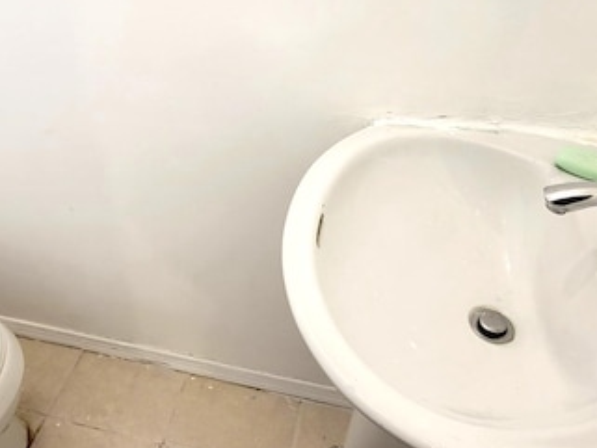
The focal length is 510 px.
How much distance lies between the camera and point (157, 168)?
957 mm

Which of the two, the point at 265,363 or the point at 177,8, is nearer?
the point at 177,8

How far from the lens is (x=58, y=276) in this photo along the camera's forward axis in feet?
4.08

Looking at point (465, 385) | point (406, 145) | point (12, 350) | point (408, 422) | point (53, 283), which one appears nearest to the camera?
point (408, 422)

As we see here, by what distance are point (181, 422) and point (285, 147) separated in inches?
31.6

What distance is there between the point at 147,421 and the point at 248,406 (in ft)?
0.84

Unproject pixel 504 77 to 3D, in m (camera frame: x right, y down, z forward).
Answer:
(0.29, -0.21, 0.75)

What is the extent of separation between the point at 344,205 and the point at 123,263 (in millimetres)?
658

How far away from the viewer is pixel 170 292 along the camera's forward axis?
1.20 m

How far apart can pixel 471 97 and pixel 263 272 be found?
1.82 ft

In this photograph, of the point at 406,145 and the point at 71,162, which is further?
the point at 71,162

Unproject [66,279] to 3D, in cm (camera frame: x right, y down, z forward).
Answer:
(-59, 14, 125)

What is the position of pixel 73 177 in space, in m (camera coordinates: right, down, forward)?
(-0.46, -0.10, 1.00)

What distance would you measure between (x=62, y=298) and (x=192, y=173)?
2.02 feet

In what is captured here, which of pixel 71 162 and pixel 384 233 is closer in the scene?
pixel 384 233

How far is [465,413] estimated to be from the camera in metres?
0.60

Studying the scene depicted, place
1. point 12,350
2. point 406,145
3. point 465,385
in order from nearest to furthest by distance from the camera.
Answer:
point 465,385 → point 406,145 → point 12,350

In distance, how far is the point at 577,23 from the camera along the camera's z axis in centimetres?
69

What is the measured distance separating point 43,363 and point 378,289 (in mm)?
1119

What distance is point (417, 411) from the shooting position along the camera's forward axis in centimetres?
46

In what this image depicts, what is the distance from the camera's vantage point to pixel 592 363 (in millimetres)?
598

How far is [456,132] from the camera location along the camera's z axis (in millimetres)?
784

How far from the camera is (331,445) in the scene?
1293mm
